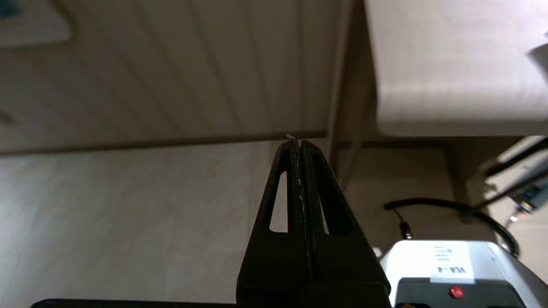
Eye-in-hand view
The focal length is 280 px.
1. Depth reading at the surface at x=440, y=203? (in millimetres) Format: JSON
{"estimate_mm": 1069}
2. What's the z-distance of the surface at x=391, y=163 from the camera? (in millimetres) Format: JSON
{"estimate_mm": 1183}
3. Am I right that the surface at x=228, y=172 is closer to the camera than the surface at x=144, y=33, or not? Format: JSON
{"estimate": false}
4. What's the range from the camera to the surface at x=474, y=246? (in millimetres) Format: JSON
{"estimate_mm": 717}
